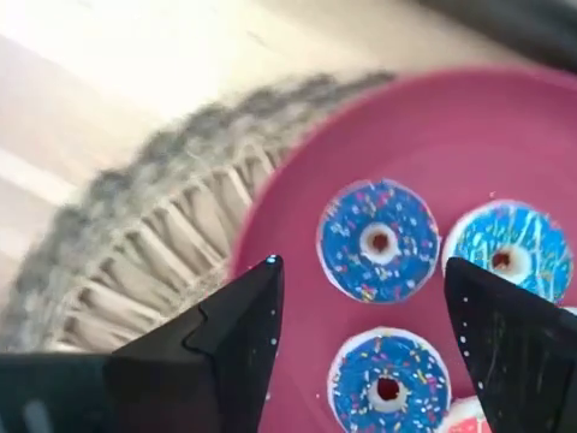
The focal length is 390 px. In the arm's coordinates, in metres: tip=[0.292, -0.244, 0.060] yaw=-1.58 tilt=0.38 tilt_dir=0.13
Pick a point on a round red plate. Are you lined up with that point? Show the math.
Round red plate: pixel (527, 136)
Going straight down, the gripper lands at: (364, 263)
Error right in the picture ≈ 0.066 m
Error up in the picture ≈ 0.052 m
Picture right, in the arm's axes = (cos(yaw), sin(yaw)) = (cos(-1.58), sin(-1.58)) = (-0.009, -1.000)
Picture up, in the arm's axes = (-sin(yaw), cos(yaw)) = (1.000, -0.009)
Move = error right × picture right + error up × picture up = 0.066 × (-0.009, -1.000) + 0.052 × (1.000, -0.009) = (0.051, -0.066) m
New position = tip + move = (0.292, -0.244) + (0.051, -0.066) = (0.343, -0.310) m
Length of the move = √(0.051² + (-0.066)²) = 0.083 m
Lined up (within 0.02 m)? 0.083 ≥ 0.02, so no
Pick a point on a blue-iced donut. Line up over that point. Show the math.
Blue-iced donut: pixel (376, 233)
Going straight down, the gripper lands at: (364, 263)
Error right in the picture ≈ 0.006 m
Error up in the picture ≈ 0.012 m
Picture right, in the arm's axes = (cos(yaw), sin(yaw)) = (cos(-1.58), sin(-1.58)) = (-0.009, -1.000)
Picture up, in the arm's axes = (-sin(yaw), cos(yaw)) = (1.000, -0.009)
Move = error right × picture right + error up × picture up = 0.006 × (-0.009, -1.000) + 0.012 × (1.000, -0.009) = (0.012, -0.006) m
New position = tip + move = (0.292, -0.244) + (0.012, -0.006) = (0.304, -0.250) m
Length of the move = √(0.012² + (-0.006)²) = 0.013 m
Lined up before the move (within 0.02 m)? 0.013 < 0.02, so yes
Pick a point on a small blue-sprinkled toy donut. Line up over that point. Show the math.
Small blue-sprinkled toy donut: pixel (387, 377)
Going straight down, the gripper lands at: (364, 263)
Error right in the picture ≈ 0.010 m
Error up in the picture ≈ -0.046 m
Picture right, in the arm's axes = (cos(yaw), sin(yaw)) = (cos(-1.58), sin(-1.58)) = (-0.009, -1.000)
Picture up, in the arm's axes = (-sin(yaw), cos(yaw)) = (1.000, -0.009)
Move = error right × picture right + error up × picture up = 0.010 × (-0.009, -1.000) + (-0.046) × (1.000, -0.009) = (-0.046, -0.010) m
New position = tip + move = (0.292, -0.244) + (-0.046, -0.010) = (0.246, -0.254) m
Length of the move = √((-0.046)² + (-0.010)²) = 0.047 m
Lined up before the move (within 0.02 m)? 0.047 ≥ 0.02, so no
